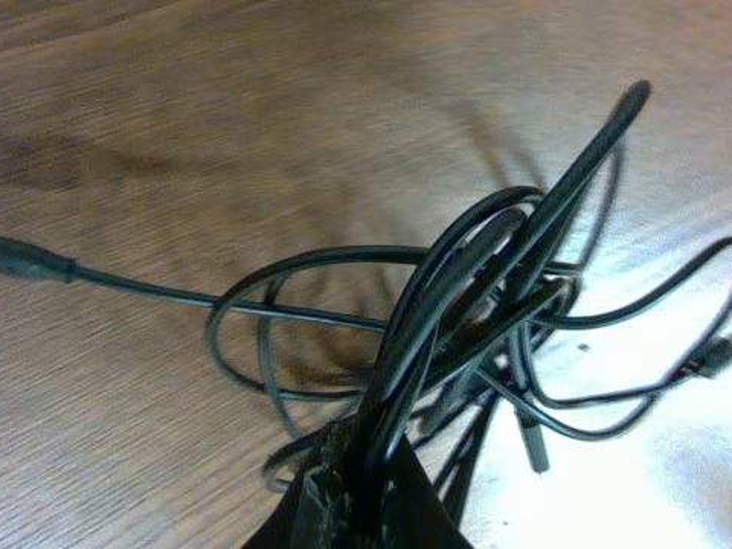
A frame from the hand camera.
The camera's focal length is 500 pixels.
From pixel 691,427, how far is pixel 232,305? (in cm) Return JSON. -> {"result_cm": 26.2}
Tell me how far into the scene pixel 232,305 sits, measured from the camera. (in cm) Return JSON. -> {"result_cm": 16.5}
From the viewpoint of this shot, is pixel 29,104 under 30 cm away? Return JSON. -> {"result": true}
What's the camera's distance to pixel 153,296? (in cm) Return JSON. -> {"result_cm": 15.6}
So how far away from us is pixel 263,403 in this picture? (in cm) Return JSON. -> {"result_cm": 17.7}
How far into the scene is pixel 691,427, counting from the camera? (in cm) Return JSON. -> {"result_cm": 27.2}
